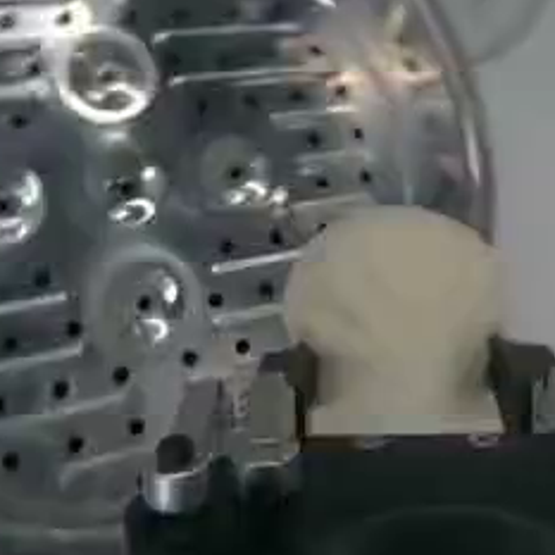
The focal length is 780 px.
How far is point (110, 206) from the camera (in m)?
0.341
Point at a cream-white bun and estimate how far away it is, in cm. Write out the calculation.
Location: (391, 313)
Edge pixels: (289, 320), (501, 320)
Size in pixels = 501 - 289 = 212 px
True size ~ 5.1 cm
Depth = focal length * true size / size in pixels = 780 * 5.1 / 212 = 18.8 cm
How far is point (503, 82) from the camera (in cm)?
62.7
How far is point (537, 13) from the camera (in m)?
0.655
